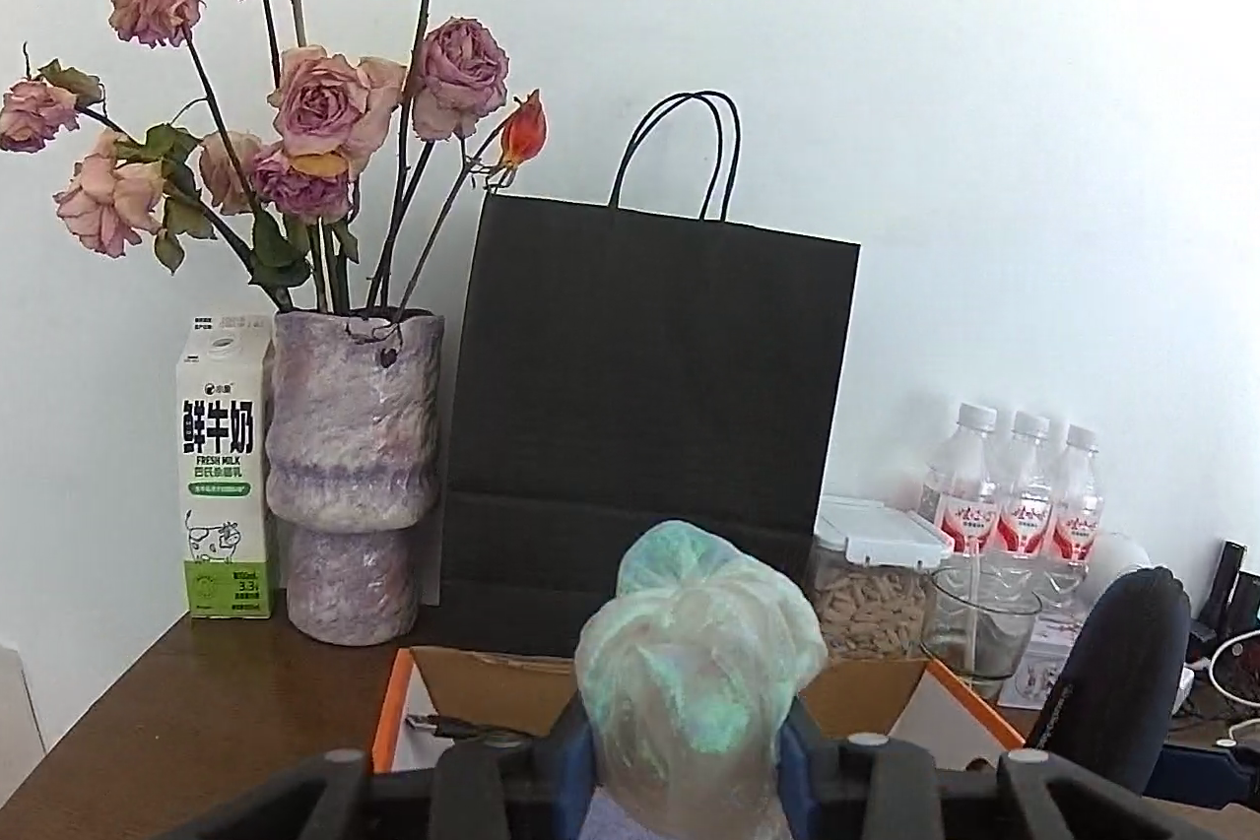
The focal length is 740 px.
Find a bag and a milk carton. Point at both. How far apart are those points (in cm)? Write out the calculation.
Bag: pixel (648, 368), depth: about 47.9 cm
Milk carton: pixel (222, 377), depth: about 45.4 cm
Difference across the image: about 31.6 cm
Depth difference = 47.9 - 45.4 = 2.5 cm
Total distance = sqrt(difference across the image^2 + depth difference^2) = sqrt(31.6^2 + 2.5^2) = 31.7 cm
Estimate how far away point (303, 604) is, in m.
0.504
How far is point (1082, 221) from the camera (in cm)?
58.1
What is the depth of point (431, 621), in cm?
56.7
